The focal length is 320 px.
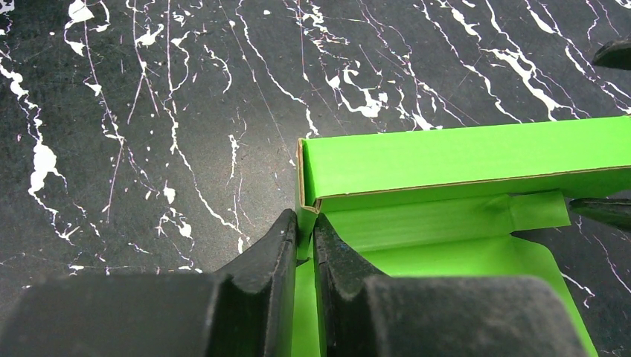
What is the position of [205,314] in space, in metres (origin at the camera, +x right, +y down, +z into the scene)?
(-0.011, 0.014, 0.033)

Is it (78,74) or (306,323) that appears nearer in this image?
(306,323)

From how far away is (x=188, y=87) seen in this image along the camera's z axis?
7.80 inches

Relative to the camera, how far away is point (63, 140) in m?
0.176

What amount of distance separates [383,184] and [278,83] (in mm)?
134

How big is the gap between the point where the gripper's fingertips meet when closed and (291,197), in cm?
3.4

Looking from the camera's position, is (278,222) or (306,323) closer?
(278,222)

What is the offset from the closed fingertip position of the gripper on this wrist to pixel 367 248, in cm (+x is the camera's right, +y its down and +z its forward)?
(3.4, 1.8, 2.4)

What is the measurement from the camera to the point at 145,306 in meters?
0.031

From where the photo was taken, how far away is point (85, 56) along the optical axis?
0.197m

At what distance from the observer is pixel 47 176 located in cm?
16.7

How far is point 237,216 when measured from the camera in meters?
0.173

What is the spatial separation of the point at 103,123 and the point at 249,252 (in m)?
0.142

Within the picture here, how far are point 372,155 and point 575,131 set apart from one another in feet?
0.248

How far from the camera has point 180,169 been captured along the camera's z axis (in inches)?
7.03

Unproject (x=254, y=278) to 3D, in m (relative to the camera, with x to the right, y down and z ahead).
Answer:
(-0.013, 0.022, 0.074)

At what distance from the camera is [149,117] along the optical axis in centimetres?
18.7

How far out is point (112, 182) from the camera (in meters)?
0.171

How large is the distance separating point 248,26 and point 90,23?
0.331ft

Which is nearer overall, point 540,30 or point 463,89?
point 463,89

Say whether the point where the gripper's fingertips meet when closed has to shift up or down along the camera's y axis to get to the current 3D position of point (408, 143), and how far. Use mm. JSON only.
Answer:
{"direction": "up", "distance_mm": 30}

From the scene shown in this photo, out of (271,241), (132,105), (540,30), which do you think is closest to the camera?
(271,241)

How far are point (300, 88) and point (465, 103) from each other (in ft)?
0.378

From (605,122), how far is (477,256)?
0.296 ft

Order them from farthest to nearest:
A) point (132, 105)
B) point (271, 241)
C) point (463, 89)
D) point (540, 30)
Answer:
1. point (540, 30)
2. point (463, 89)
3. point (132, 105)
4. point (271, 241)

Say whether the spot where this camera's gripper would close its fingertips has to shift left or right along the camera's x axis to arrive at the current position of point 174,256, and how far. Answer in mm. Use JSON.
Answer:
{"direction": "left", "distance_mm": 66}

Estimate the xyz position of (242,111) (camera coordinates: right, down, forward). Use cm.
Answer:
(-4.1, -4.3, 19.7)
